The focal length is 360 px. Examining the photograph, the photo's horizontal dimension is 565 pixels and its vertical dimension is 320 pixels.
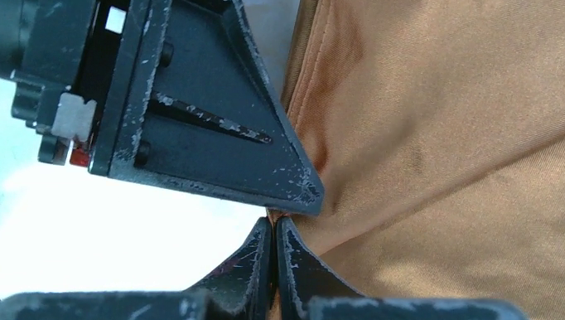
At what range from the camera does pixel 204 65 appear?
120mm

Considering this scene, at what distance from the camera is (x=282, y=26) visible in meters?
0.17

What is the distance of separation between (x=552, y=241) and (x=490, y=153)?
4.4 centimetres

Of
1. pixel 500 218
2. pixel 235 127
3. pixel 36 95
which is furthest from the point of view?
pixel 500 218

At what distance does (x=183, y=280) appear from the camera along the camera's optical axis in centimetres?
19.7

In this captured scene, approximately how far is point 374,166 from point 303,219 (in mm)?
40

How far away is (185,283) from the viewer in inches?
7.76

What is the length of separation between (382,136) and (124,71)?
103mm

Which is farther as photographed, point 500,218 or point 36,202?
point 36,202

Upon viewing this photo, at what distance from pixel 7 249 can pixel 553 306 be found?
30.9cm

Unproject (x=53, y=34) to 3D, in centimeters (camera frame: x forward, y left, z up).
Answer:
(8.4, 5.3, 2.9)

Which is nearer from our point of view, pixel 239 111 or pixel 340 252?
pixel 239 111

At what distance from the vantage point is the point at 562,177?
0.462 feet

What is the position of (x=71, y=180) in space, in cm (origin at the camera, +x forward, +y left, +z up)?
(21.4, 12.7, -1.2)

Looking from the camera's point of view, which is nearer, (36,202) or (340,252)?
(340,252)

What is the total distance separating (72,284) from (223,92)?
17.9 cm

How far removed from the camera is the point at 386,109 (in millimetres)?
152

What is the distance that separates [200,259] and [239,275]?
0.383 feet

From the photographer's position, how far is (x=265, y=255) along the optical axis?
104 mm

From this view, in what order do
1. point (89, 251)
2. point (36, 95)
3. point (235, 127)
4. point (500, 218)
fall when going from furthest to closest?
point (89, 251) > point (500, 218) > point (235, 127) > point (36, 95)

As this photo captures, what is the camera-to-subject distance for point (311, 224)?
16.5 centimetres

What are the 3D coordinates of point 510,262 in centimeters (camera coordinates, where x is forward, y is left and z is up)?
(14.9, -9.7, -4.4)

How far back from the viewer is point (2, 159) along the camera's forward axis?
22.9 cm
